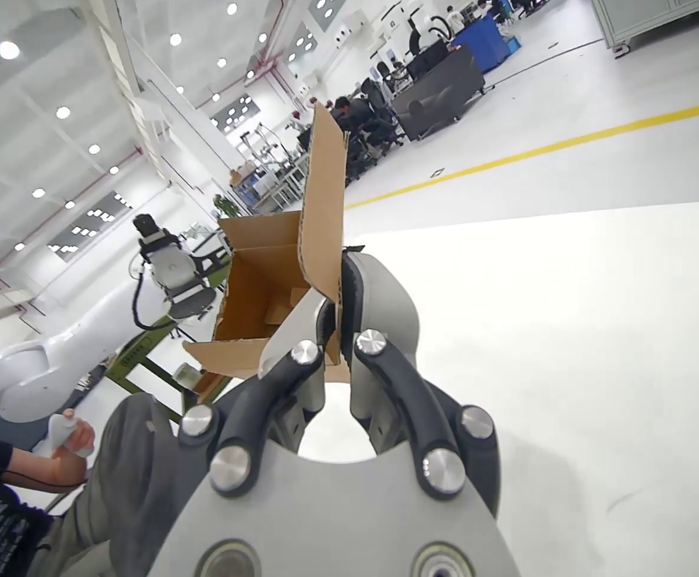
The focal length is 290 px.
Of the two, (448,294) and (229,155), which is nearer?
(448,294)

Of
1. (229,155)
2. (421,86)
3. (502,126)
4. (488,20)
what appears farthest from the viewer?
(229,155)

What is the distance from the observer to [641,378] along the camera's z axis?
0.201 m

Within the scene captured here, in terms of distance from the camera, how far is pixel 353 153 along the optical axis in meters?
3.373

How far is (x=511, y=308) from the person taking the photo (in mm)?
319

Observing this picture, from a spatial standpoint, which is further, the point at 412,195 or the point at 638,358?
the point at 412,195

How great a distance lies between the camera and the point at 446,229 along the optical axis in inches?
20.52

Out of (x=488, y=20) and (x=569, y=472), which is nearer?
(x=569, y=472)

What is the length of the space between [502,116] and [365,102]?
4.944ft

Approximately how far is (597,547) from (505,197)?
1.674m

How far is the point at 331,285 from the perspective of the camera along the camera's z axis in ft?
0.368

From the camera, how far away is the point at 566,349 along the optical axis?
252 millimetres

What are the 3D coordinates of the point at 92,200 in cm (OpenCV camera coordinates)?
(-463.3, -155.4, 473.4)

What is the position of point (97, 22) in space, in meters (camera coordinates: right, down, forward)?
(-2.723, -2.863, 2.563)

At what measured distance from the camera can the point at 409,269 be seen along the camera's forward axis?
0.509 meters

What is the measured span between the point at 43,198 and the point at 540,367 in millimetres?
6818

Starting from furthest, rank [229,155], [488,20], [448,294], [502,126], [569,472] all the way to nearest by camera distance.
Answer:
1. [229,155]
2. [488,20]
3. [502,126]
4. [448,294]
5. [569,472]

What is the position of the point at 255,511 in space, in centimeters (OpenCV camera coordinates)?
(-1.8, 4.3, 5.4)

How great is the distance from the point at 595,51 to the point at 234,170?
437.6cm

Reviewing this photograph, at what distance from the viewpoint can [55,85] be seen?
9.896 ft

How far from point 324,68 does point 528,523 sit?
676.5cm

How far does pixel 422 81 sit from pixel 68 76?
429.9cm

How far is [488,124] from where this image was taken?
2.370 m
